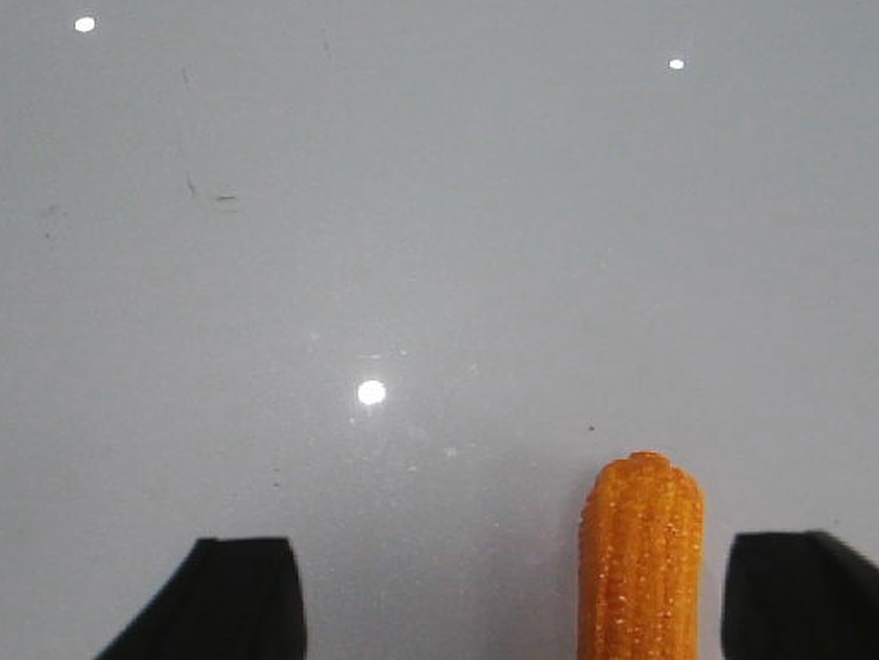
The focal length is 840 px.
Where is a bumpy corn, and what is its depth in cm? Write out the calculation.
Pixel: (641, 535)
Endpoints: (580, 626), (696, 628)
Span in pixels = sqrt((696 - 580)^2 + (628 - 626)^2) = 116 px
True span ≈ 4.0 cm
Depth = focal length * true span / span in pixels = 840 * 4.0 / 116 = 29.0 cm
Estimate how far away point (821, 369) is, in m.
0.399
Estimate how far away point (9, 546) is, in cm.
35.2
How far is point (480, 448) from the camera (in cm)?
37.8
